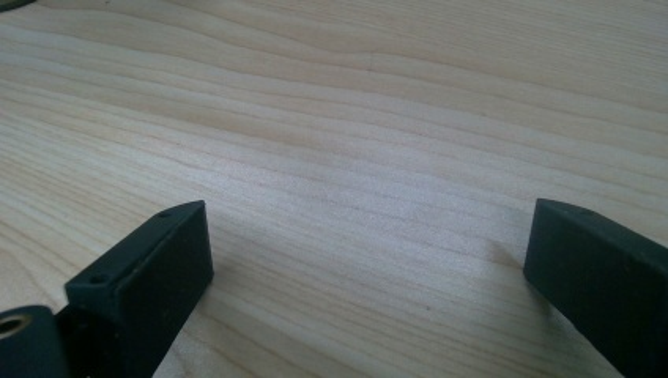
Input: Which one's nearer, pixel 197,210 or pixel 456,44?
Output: Pixel 197,210
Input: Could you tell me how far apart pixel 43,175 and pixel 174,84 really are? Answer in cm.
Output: ~4.8 cm
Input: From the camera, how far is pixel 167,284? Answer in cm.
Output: ~6.4 cm
